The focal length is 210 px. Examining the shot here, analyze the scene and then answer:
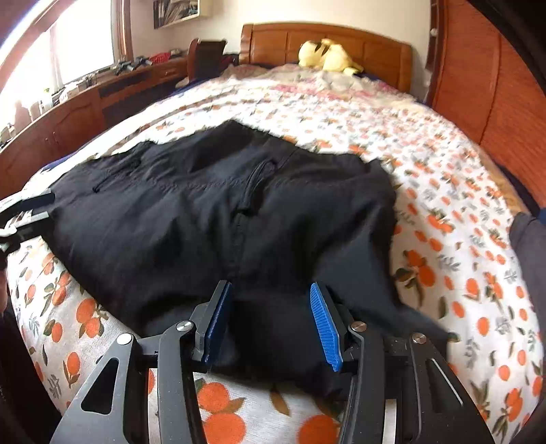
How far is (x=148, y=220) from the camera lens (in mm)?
151

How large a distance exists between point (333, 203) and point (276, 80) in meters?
1.26

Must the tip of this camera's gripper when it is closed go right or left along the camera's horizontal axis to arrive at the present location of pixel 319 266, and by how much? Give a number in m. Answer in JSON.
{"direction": "right", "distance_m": 0.032}

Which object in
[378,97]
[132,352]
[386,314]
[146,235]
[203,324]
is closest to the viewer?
[132,352]

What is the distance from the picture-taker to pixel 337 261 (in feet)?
0.46

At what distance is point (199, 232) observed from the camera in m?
0.15

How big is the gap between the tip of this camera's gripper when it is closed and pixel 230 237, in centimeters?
4.9

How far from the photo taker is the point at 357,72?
1114 millimetres

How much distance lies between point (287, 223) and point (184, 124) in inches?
21.63

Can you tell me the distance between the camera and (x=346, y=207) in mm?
157

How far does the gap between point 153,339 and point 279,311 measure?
0.256 ft

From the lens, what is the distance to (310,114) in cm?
56.9

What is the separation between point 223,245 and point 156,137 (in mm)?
502

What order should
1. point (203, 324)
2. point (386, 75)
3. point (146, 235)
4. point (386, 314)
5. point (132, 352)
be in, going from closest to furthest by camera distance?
point (132, 352)
point (203, 324)
point (386, 314)
point (146, 235)
point (386, 75)

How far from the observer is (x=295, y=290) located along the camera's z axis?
5.34 inches

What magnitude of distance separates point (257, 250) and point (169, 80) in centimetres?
181.5

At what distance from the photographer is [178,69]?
4.081ft

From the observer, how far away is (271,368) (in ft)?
0.35

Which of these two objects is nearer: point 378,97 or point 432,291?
point 432,291

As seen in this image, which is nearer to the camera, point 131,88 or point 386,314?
point 386,314

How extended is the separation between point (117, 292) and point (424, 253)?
303mm

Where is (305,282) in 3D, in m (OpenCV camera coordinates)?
(0.023, 0.033, 0.139)

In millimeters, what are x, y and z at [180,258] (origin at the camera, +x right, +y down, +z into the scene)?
(-64, 17, 138)

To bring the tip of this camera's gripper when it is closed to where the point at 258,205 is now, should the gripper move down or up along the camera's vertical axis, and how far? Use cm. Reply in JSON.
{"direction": "up", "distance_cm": 5.8}

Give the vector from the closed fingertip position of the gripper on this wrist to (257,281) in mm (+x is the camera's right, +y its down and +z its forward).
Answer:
(-11, -5, 6)

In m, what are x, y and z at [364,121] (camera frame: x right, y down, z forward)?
(0.295, -0.357, 0.562)

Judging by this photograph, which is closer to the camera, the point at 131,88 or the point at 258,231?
the point at 258,231
